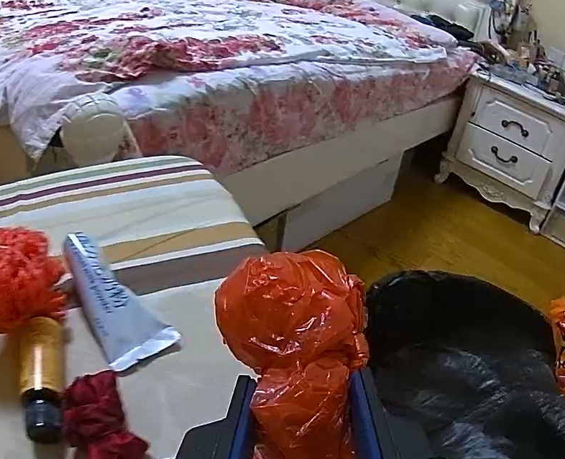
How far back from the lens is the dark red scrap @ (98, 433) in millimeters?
170
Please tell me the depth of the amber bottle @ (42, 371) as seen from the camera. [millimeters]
190
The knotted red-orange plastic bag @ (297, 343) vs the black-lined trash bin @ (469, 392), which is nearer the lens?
knotted red-orange plastic bag
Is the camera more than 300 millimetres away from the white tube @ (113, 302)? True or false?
false
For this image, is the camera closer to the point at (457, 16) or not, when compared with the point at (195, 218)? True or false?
false
